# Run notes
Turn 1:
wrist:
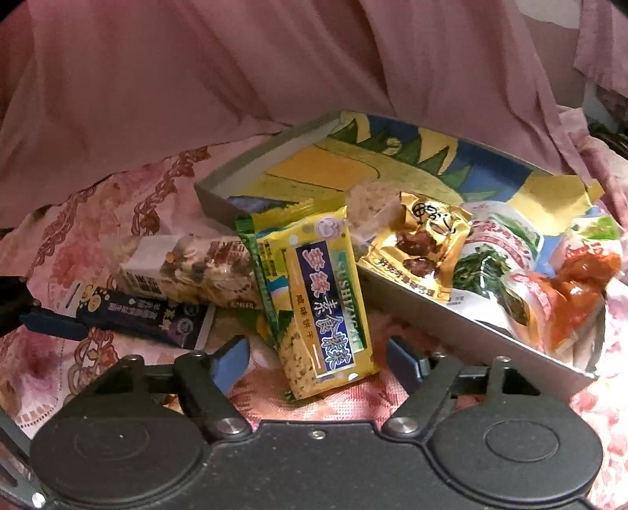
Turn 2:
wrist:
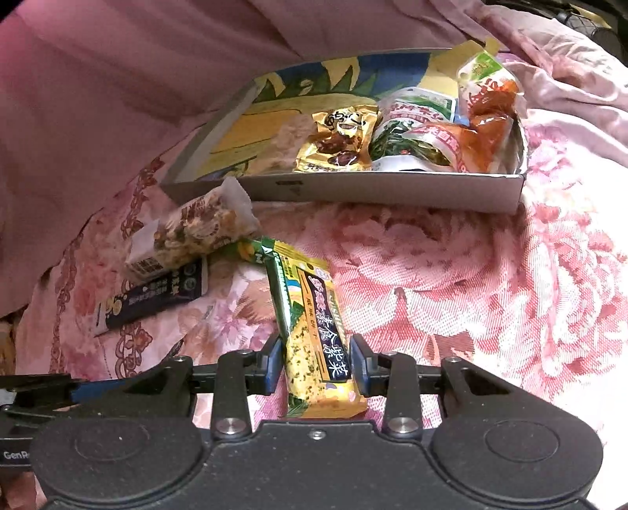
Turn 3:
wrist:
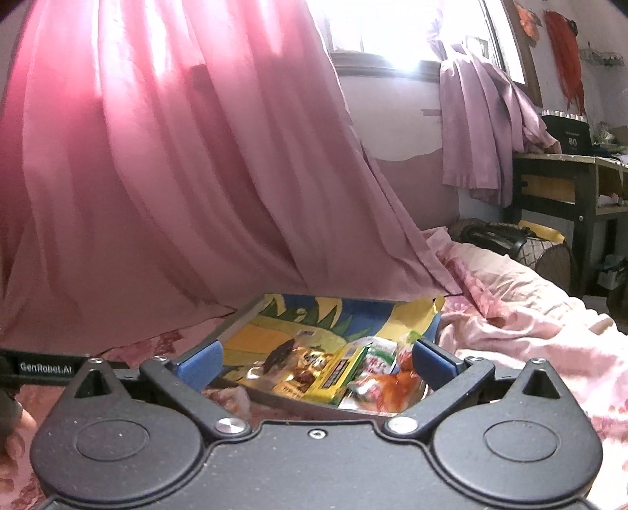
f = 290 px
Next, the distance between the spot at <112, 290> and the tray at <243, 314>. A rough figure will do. roughly 35 cm
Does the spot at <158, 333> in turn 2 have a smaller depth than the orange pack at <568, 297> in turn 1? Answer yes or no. no
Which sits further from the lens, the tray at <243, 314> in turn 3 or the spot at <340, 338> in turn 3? the tray at <243, 314> in turn 3
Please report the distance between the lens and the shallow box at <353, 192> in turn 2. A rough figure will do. roughly 21 cm
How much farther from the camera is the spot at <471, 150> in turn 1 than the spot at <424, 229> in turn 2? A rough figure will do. 10 cm
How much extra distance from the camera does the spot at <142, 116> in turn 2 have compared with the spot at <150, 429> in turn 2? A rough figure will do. roughly 39 cm
